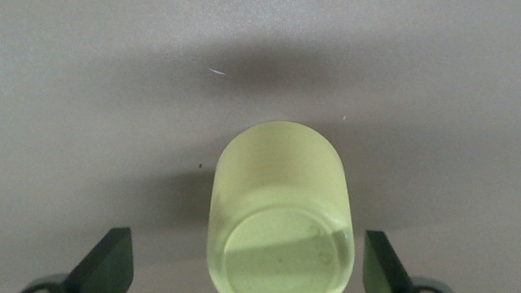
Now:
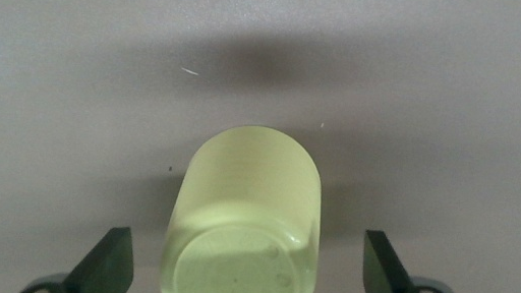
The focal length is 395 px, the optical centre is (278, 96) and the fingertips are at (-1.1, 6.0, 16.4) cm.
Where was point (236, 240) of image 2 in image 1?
[280, 222]
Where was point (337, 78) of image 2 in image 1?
[357, 73]
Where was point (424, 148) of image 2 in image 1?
[440, 137]
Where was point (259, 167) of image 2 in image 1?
[294, 156]
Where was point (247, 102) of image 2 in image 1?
[273, 99]
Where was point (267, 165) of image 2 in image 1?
[300, 155]
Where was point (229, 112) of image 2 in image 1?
[255, 109]
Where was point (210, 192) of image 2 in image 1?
[251, 180]
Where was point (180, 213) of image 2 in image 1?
[223, 200]
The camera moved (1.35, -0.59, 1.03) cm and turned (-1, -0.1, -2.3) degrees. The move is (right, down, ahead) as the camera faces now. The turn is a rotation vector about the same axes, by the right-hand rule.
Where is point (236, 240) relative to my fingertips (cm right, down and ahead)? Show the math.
Same point in image 1: (280, 222)
Lens distortion: small
Without the rotation = (280, 222) rotated by (1, 0.1, 2.3) degrees = (276, 214)
Shift in x = 276 - 236 = 40 px
Pixels from centre = 276 - 278 = -2 px
Depth = (focal length * move right - pixels from centre * move ahead) / shift = (395 * 1.35 - (-2) * 1.03) / 40 = (533.25 - (-2.06)) / 40 = 535.31 / 40 = 13.4 cm
Right of the camera = (x - centre x) * depth / focal length = (236 - 278) * 13.4 / 395 = -1.4 cm
Down from the camera = (y - centre y) * depth / focal length = (240 - 96) * 13.4 / 395 = 4.9 cm
From the fingertips = (right, down, depth) - fingertips = (-1.4, 4.9, 13.4) - (-1.1, 6.0, 16.4) = (-0.3, -1.1, -3.0) cm
Between the fingers? maybe
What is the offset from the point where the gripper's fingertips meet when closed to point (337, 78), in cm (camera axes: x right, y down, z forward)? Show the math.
Same point in image 1: (357, 73)
Lens distortion: small
Without the rotation = (357, 73) rotated by (1, 0.1, 2.3) degrees = (359, 69)
Shift in x = 359 - 337 = 22 px
Pixels from centre = 359 - 278 = 81 px
Depth = (focal length * move right - pixels from centre * move ahead) / shift = (395 * 1.35 - 81 * 1.03) / 22 = (533.25 - 83.43) / 22 = 449.82 / 22 = 20.4 cm
Right of the camera = (x - centre x) * depth / focal length = (337 - 278) * 20.4 / 395 = 3.0 cm
Down from the camera = (y - centre y) * depth / focal length = (78 - 96) * 20.4 / 395 = -0.9 cm
From the fingertips = (right, down, depth) - fingertips = (3.0, -0.9, 20.4) - (-1.1, 6.0, 16.4) = (4.1, -6.9, 4.0) cm
Between the fingers? no
